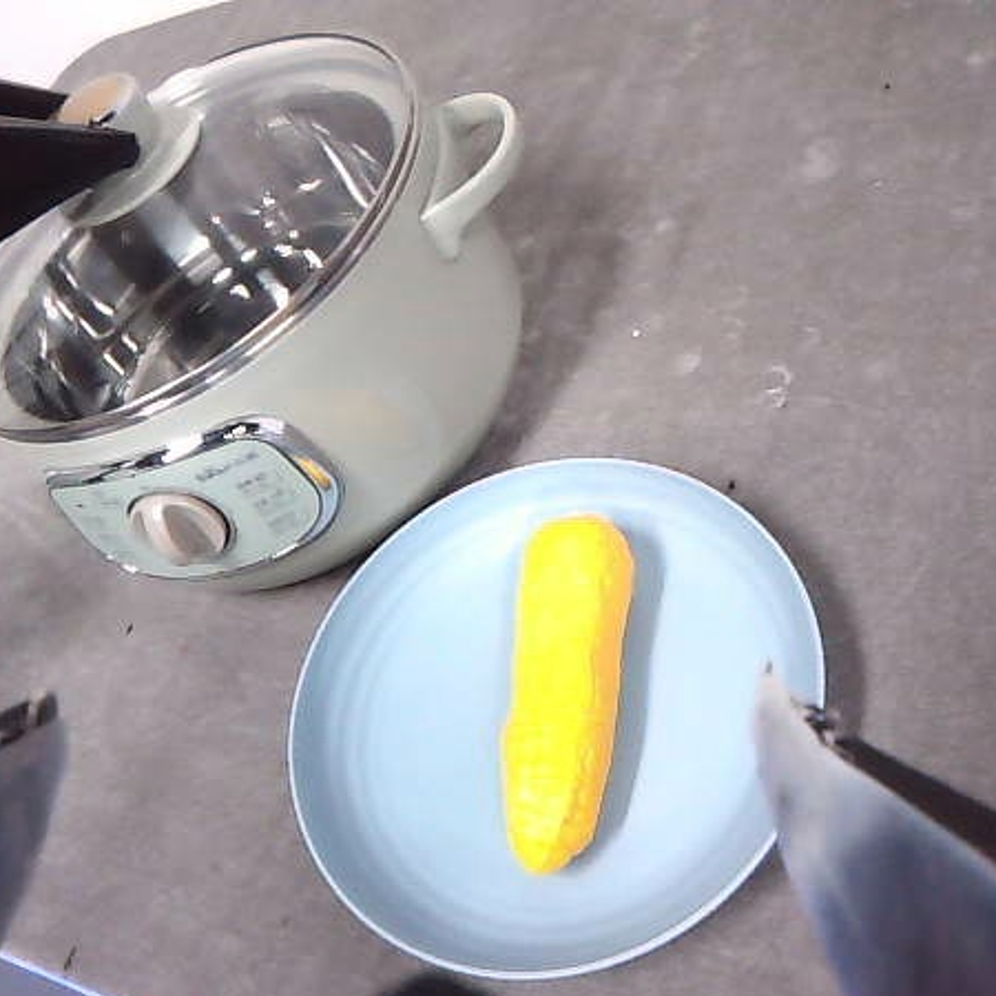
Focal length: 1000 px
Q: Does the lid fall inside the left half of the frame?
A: yes
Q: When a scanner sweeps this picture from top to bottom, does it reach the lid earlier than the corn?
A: yes
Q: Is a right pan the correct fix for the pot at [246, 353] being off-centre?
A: no
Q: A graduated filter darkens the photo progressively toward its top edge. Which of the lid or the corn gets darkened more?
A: the lid
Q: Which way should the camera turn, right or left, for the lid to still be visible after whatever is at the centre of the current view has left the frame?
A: left
